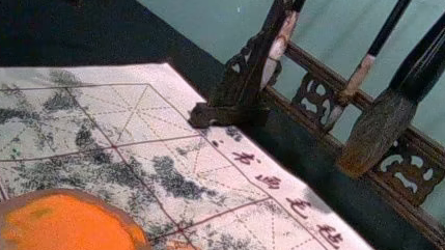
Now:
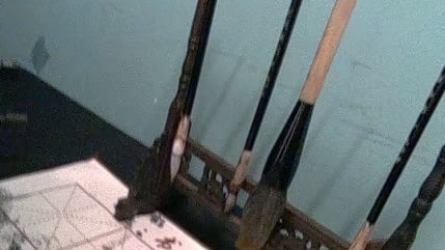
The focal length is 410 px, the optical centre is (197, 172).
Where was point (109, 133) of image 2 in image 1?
[181, 42]
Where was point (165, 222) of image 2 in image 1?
[242, 137]
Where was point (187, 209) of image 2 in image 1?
[268, 127]
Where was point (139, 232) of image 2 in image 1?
[215, 143]
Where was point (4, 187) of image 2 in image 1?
[73, 73]
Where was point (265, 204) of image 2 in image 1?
[388, 117]
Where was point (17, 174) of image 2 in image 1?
[86, 64]
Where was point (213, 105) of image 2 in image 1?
[309, 18]
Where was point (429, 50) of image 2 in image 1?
out of view
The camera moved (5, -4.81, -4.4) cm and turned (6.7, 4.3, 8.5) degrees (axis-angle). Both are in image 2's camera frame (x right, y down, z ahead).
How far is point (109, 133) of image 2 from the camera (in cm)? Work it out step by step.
Match in image 1: (181, 42)
Lens distortion: small
With the camera's turn undone = (181, 42) rotated by (-6.7, -4.3, -8.5) degrees = (136, 98)
Shift in y = 98 - 133 = -35 px
Pixels from centre = 98 - 172 = -74 px
Depth = (focal length * move down - pixels from centre * move ahead) / shift = (410 * (-4.81) - (-74) * (-4.4)) / (-35) = (-1972.1 - 325.6) / (-35) = -2297.7 / (-35) = 65.6 cm
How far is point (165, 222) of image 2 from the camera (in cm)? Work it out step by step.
Match in image 1: (242, 137)
Lens distortion: small
With the camera's turn undone = (242, 137) rotated by (-6.7, -4.3, -8.5) degrees = (209, 181)
Shift in x = 209 - 165 = 44 px
Pixels from centre = 209 - 197 = 12 px
Depth = (focal length * move right - pixels from centre * move ahead) / shift = (410 * 5 - 12 * (-4.4)) / 44 = (2050 - (-52.8)) / 44 = 2102.8 / 44 = 47.8 cm
